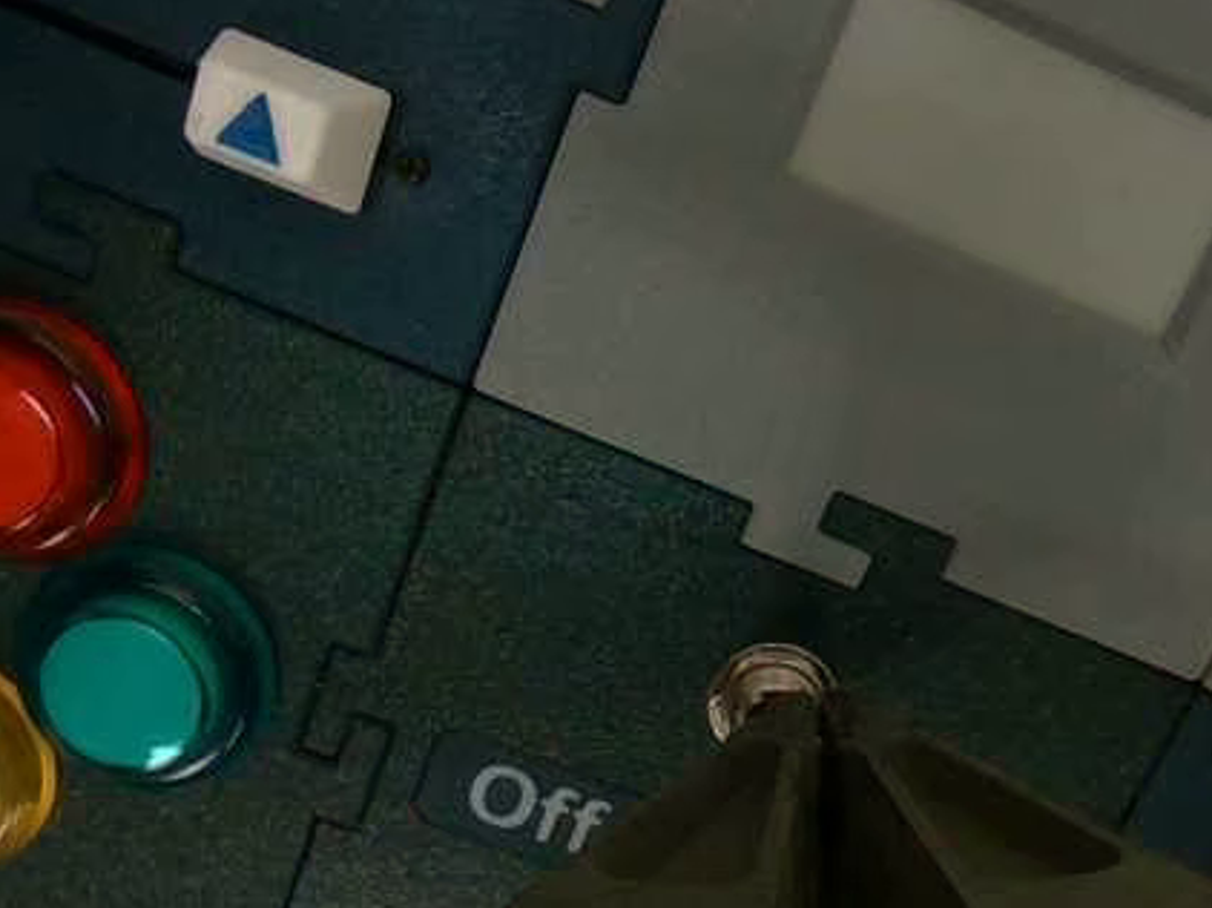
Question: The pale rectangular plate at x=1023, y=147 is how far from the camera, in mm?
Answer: 143 mm

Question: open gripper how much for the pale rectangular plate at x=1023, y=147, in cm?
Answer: 2.5 cm

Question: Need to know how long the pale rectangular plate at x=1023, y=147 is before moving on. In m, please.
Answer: 0.050 m

